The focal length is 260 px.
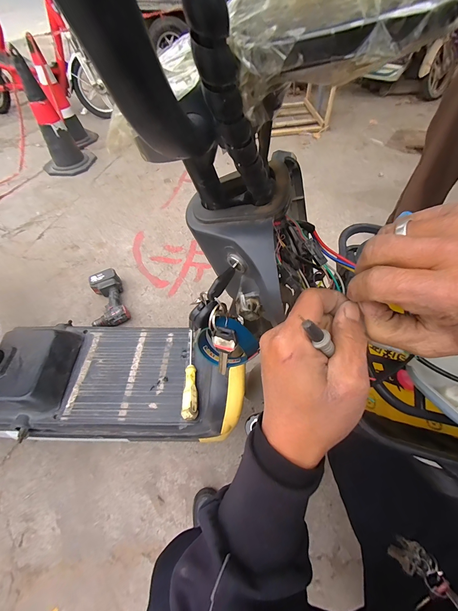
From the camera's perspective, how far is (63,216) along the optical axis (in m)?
1.412

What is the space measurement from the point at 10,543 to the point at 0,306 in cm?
83.1

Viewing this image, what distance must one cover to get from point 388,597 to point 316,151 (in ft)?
6.463

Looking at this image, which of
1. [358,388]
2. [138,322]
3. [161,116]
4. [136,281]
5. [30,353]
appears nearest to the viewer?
[161,116]

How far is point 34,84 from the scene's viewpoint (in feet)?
4.566

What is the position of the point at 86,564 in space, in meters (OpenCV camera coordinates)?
(-0.352, 0.643, 0.651)

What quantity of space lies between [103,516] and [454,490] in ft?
2.628

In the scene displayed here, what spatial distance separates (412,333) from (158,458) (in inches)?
32.01

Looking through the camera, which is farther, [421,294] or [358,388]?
[358,388]

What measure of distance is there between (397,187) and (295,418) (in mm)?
1687

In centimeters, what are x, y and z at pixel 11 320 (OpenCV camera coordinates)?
(-87.2, 6.0, 105.2)

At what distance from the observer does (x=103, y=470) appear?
0.763 metres

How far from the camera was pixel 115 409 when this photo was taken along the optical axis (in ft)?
1.782

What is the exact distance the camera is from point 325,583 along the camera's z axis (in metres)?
0.618

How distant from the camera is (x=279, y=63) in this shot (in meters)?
0.097

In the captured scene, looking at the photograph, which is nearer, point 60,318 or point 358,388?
point 358,388

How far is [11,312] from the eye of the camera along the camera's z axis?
3.540ft

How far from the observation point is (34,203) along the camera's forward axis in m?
1.487

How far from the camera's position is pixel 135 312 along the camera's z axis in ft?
3.515

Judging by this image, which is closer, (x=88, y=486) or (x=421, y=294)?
(x=421, y=294)

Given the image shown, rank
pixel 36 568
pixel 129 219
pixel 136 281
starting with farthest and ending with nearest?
pixel 129 219, pixel 136 281, pixel 36 568

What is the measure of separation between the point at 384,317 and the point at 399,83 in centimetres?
268.1

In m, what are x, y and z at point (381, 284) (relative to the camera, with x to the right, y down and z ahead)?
(0.093, -0.013, 0.159)
